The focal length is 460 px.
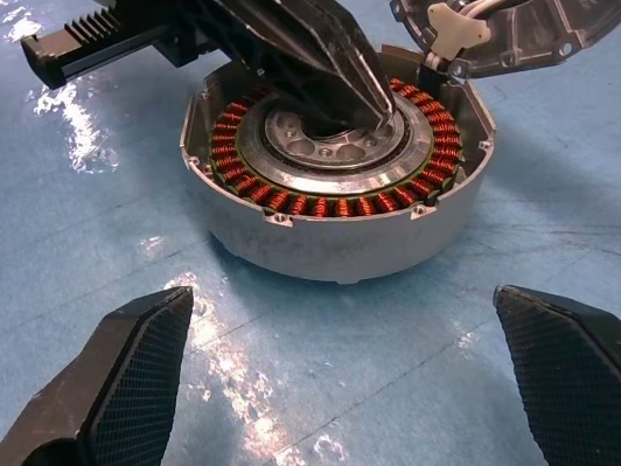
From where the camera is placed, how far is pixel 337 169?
5.29 inches

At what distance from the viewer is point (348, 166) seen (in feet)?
0.442

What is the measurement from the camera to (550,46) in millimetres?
131

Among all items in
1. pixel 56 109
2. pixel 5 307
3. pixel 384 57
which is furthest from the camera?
pixel 56 109

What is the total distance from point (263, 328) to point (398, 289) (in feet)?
0.142

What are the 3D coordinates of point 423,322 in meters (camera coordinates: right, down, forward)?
(0.033, 0.026, 0.135)

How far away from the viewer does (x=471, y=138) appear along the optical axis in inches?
5.75

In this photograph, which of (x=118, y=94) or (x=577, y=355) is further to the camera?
(x=118, y=94)

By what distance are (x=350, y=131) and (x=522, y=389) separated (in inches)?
3.42

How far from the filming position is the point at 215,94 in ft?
0.516

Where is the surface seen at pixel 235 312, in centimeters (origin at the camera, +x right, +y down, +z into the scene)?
(-2.3, 2.4, 13.9)

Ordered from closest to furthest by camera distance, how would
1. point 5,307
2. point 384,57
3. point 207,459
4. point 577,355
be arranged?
point 577,355 < point 207,459 < point 5,307 < point 384,57

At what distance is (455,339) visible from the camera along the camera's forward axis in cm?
13.2

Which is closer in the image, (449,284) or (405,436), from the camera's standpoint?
(405,436)

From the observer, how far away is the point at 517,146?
7.30 inches

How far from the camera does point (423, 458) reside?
11.1 cm

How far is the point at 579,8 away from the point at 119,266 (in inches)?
6.03

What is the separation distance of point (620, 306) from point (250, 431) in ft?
0.370

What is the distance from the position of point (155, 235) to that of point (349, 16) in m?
0.095

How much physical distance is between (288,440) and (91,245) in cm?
9.6

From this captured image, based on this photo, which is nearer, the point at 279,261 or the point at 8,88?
the point at 279,261

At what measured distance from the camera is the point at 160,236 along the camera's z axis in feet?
0.524

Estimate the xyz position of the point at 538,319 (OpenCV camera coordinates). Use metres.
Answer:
(0.043, 0.016, 0.087)
